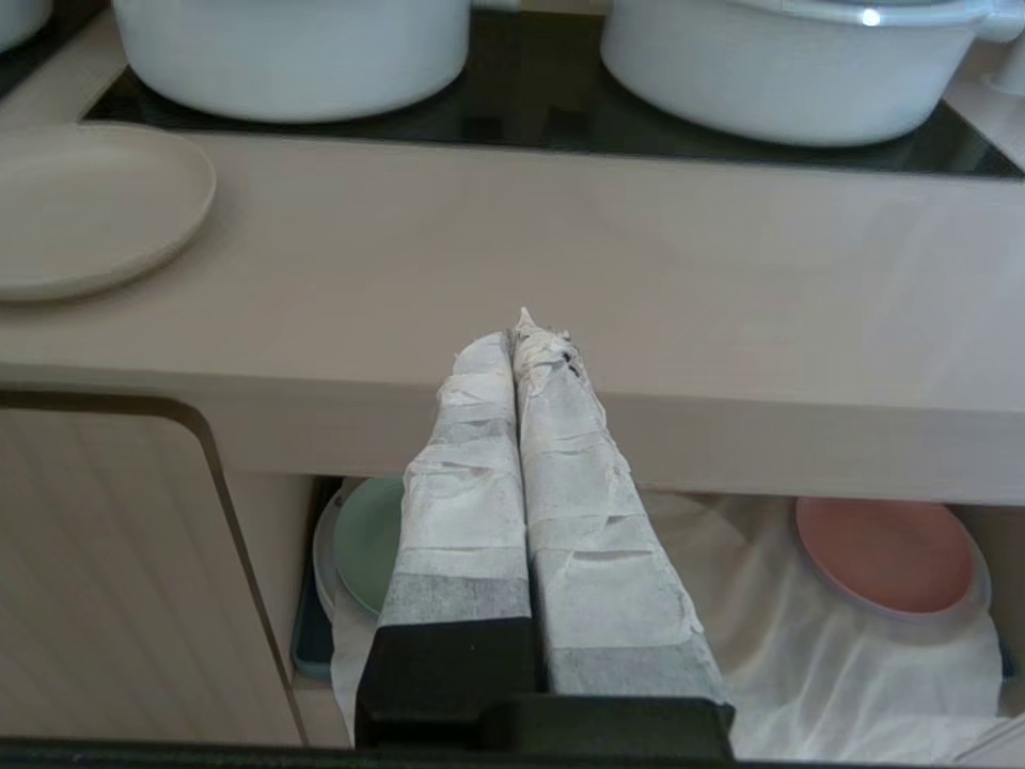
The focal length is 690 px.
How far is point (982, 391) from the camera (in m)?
0.393
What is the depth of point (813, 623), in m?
0.735
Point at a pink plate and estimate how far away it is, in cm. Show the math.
Position in the image: (885, 554)
Endpoints: (807, 552), (975, 560)
Size in pixels = √((975 - 807)² + (560 - 552)²) = 168 px
Real size ≈ 19.0 cm
Depth = focal length × real size / size in pixels = 690 × 19.0 / 168 = 78.0 cm
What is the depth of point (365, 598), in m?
0.714
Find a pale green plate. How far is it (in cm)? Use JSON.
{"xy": [367, 535], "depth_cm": 77.1}
